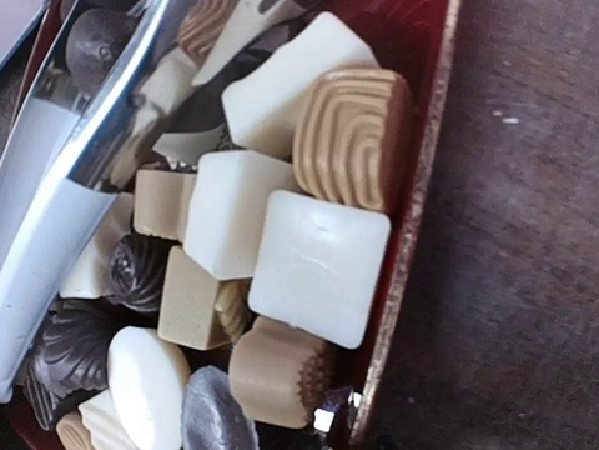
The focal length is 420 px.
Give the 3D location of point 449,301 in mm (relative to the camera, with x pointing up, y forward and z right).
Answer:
(-18, 92, 34)

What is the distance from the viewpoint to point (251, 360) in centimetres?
8.5

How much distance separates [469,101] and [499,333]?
5.5 cm

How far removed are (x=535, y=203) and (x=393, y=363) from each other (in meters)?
0.051

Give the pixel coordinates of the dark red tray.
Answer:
[424,179]

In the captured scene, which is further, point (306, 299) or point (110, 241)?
point (110, 241)

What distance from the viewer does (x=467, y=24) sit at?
94mm

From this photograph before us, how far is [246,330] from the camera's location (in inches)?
4.03

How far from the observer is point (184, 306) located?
9.9 cm

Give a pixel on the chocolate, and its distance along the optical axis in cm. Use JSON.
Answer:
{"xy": [318, 268], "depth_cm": 8.4}

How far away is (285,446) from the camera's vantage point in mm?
92

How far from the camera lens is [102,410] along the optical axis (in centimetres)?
11.7

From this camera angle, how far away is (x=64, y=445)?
127 millimetres

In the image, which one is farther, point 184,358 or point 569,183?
point 184,358

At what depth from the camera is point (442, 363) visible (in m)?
0.092

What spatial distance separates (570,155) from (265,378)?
3.29 inches

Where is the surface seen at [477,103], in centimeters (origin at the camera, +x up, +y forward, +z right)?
(2.9, 9.2, 4.2)
